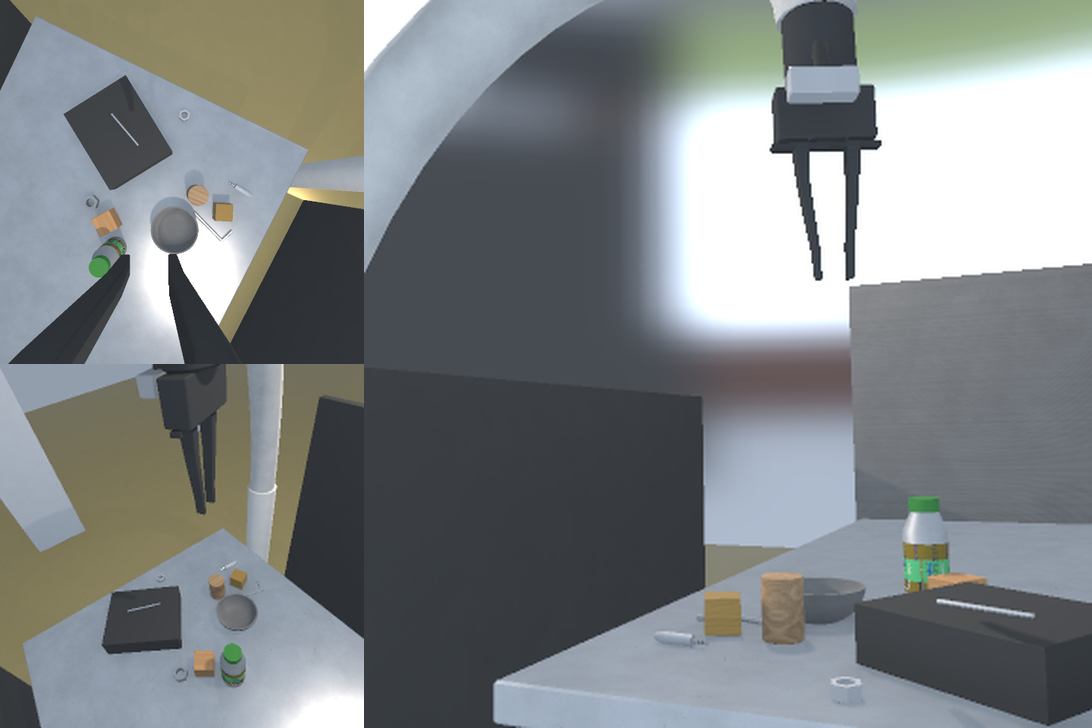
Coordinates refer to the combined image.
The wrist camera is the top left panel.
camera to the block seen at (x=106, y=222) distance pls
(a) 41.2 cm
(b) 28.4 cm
(a)
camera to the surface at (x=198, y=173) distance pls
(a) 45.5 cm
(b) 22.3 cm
(a)
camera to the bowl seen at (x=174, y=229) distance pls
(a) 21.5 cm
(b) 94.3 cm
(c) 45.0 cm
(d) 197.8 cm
(c)
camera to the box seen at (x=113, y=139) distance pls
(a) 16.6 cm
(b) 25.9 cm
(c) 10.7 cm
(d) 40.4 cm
(d)
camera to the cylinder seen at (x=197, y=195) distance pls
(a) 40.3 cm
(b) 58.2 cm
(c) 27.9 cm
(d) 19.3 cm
(a)
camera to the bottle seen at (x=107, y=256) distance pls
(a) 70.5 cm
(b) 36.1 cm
(b)
